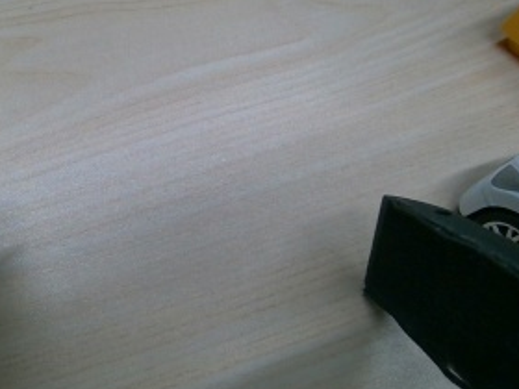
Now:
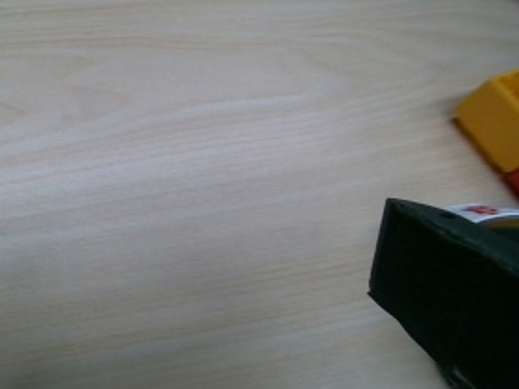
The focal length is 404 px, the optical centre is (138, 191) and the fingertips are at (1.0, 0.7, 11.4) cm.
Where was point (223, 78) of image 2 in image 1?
[203, 36]
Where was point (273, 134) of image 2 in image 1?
[276, 93]
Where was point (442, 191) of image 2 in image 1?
[506, 133]
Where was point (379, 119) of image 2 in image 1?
[406, 56]
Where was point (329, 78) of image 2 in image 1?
[334, 17]
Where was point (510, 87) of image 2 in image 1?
out of view
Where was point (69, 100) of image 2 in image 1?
[13, 91]
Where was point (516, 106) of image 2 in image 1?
out of view
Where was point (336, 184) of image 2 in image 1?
[368, 144]
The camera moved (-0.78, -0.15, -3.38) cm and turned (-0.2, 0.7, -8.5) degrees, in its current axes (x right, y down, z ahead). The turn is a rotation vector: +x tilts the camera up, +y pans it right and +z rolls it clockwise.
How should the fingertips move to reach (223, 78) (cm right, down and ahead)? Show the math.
In image 1: (203, 36)
Lens distortion: small
Without the rotation = (203, 36) rotated by (0.2, -0.7, 8.5) degrees = (220, 46)
Disparity in y = 46 - 78 = -32 px
Pixels from centre = 46 - 191 = -145 px
Depth = (focal length * move down - pixels from centre * move ahead) / disparity = (404 * (-0.15) - (-145) * (-3.38)) / (-32) = (-60.6 - 490.1) / (-32) = -550.7 / (-32) = 17.2 cm
Right of the camera = (x - centre x) * depth / focal length = (223 - 138) * 17.2 / 404 = 3.6 cm
Down from the camera = (y - centre y) * depth / focal length = (78 - 191) * 17.2 / 404 = -4.8 cm
From the fingertips = (right, down, depth) - fingertips = (3.6, -4.8, 17.2) - (1.0, 0.7, 11.4) = (2.6, -5.5, 5.8) cm
Would closing now pinch that exact spot? no
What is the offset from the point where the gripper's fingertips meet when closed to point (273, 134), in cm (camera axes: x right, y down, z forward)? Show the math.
In image 1: (276, 93)
Lens distortion: small
Without the rotation = (276, 93) rotated by (0.2, -0.7, 8.5) degrees = (284, 113)
Disparity in y = 113 - 134 = -21 px
Pixels from centre = 113 - 191 = -78 px
Depth = (focal length * move down - pixels from centre * move ahead) / disparity = (404 * (-0.15) - (-78) * (-3.38)) / (-21) = (-60.6 - 263.64) / (-21) = -324.24 / (-21) = 15.4 cm
Right of the camera = (x - centre x) * depth / focal length = (273 - 138) * 15.4 / 404 = 5.1 cm
Down from the camera = (y - centre y) * depth / focal length = (134 - 191) * 15.4 / 404 = -2.2 cm
From the fingertips = (right, down, depth) - fingertips = (5.1, -2.2, 15.4) - (1.0, 0.7, 11.4) = (4.1, -2.9, 4.0) cm
Would closing now pinch that exact spot? no
